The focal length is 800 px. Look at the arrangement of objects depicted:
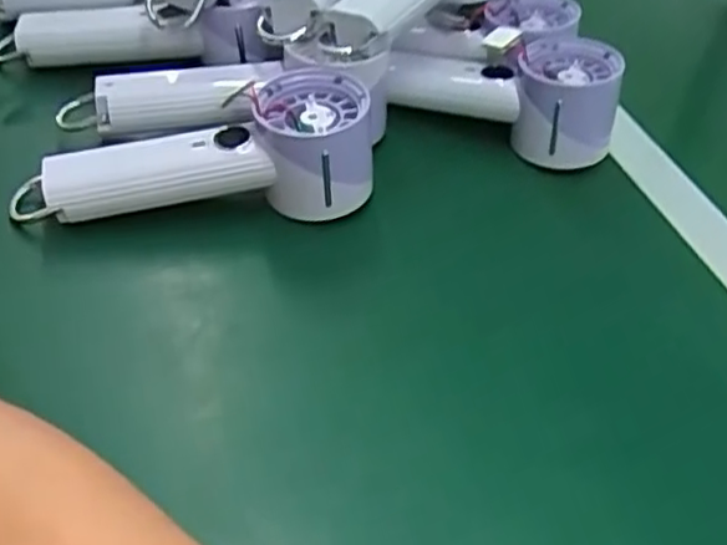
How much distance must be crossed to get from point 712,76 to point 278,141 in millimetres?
820

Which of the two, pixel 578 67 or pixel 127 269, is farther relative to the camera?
pixel 578 67

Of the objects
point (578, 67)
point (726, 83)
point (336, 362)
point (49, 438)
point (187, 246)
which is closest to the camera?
point (49, 438)

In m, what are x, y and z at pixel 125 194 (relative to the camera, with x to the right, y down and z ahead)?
(-0.124, -0.040, 0.415)

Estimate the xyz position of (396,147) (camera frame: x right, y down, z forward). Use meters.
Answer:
(0.020, -0.077, 0.492)

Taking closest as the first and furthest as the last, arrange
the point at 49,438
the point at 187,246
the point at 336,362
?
the point at 49,438, the point at 336,362, the point at 187,246

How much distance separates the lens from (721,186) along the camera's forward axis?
1.13 m

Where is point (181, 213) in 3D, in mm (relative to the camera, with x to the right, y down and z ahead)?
(-100, -32, 438)

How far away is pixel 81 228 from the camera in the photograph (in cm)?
43.1

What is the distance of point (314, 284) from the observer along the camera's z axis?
421 millimetres

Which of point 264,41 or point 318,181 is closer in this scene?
point 318,181

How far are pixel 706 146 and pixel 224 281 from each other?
899 millimetres

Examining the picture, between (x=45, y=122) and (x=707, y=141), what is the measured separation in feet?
2.99

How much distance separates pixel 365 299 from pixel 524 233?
0.11 metres

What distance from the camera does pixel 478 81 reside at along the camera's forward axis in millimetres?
501

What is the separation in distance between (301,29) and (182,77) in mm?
81

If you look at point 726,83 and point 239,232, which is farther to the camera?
point 726,83

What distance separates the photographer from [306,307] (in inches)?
16.11

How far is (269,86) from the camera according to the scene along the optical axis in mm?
437

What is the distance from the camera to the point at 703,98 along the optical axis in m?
1.06

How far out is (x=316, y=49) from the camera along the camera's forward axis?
0.45 m

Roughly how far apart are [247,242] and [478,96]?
175mm

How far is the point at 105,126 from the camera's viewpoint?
1.509ft
